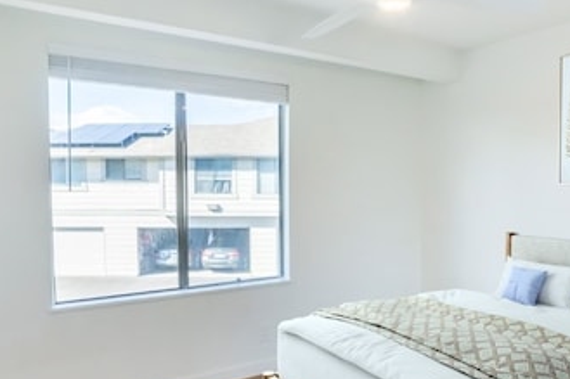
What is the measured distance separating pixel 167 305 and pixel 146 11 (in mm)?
1879

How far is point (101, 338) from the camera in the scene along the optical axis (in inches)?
139

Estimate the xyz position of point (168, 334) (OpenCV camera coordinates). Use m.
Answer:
(-0.77, 1.01, 3.73)

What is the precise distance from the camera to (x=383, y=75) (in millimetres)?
4602

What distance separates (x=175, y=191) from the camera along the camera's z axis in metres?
3.85

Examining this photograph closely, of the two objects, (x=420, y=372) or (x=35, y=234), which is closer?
(x=420, y=372)

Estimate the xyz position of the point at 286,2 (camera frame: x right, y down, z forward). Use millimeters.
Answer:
(33, -1206, 3511)

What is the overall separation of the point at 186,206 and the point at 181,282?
54cm

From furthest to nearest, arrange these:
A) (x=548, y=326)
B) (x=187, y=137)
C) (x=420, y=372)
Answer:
(x=187, y=137), (x=548, y=326), (x=420, y=372)

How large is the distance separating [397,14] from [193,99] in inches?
61.0

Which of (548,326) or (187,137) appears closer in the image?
(548,326)

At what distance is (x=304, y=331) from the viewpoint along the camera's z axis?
9.04 ft

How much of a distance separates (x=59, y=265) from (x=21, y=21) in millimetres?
1449

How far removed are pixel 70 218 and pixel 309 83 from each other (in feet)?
6.43

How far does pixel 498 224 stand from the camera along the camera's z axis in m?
4.07

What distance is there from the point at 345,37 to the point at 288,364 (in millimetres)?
2311

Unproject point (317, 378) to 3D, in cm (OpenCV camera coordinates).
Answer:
(17, 93, 253)

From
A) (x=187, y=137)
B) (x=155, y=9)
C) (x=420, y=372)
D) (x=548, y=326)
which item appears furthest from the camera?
(x=187, y=137)

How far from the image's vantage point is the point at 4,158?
329 cm

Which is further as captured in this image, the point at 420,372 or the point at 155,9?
the point at 155,9

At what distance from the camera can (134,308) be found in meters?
3.63

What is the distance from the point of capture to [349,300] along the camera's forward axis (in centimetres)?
448

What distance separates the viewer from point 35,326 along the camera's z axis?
336cm
